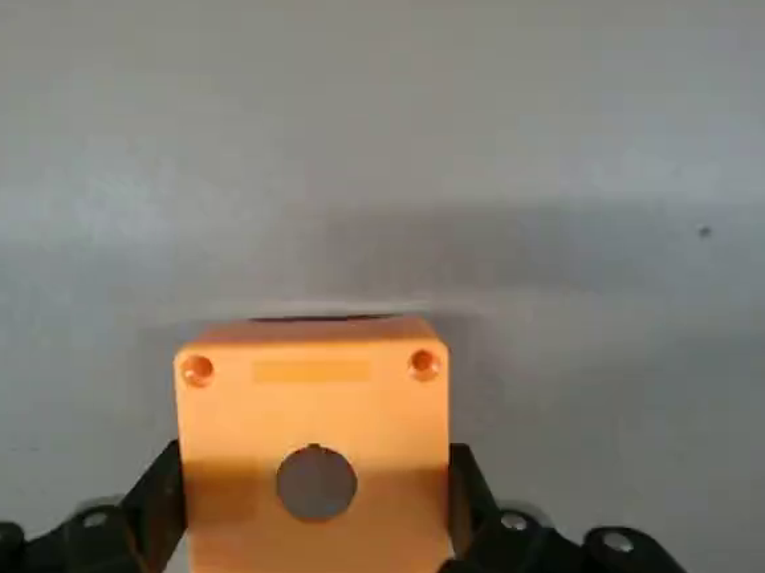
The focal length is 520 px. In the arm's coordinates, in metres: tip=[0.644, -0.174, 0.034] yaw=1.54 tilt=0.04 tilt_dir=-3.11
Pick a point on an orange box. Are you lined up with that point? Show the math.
Orange box: pixel (316, 417)
Spot straight below the gripper: (322, 458)
Error right in the picture ≈ 0.000 m
Error up in the picture ≈ 0.021 m
Picture right, in the arm's axes = (cos(yaw), sin(yaw)) = (cos(1.54), sin(1.54)) = (0.031, 1.000)
Picture up, in the arm's axes = (-sin(yaw), cos(yaw)) = (-1.000, 0.031)
Move = error right × picture right + error up × picture up = 0.000 × (0.031, 1.000) + 0.021 × (-1.000, 0.031) = (-0.021, 0.001) m
Target = tip + move = (0.644, -0.174) + (-0.021, 0.001) = (0.623, -0.173) m
Length of the move = √((-0.021)² + 0.001²) = 0.021 m
Lined up (within 0.02 m)? 0.021 ≥ 0.02, so no
